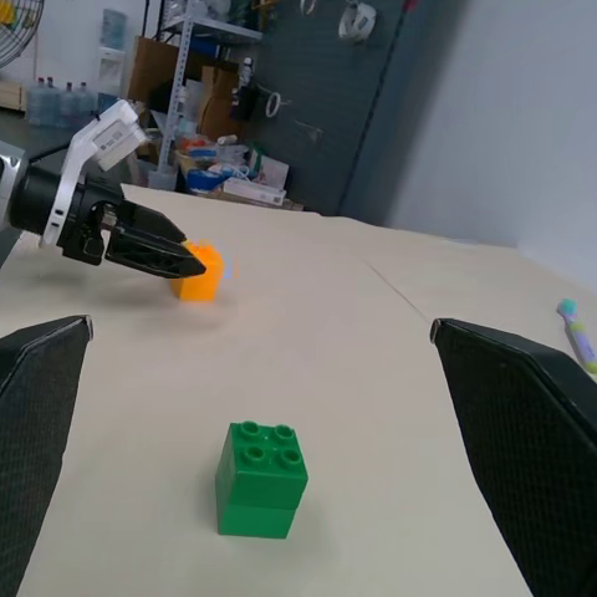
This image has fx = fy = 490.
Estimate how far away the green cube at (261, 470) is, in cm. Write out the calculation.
Actual span ≈ 4.9 cm
Edges: (257, 536), (265, 425)
Span in pixels = √((265 - 257)² + (536 - 425)²) = 111 px
Depth = focal length × actual span / span in pixels = 490 × 4.9 / 111 = 21.6 cm
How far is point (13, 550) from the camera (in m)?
0.07
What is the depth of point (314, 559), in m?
0.22
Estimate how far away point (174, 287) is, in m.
0.42
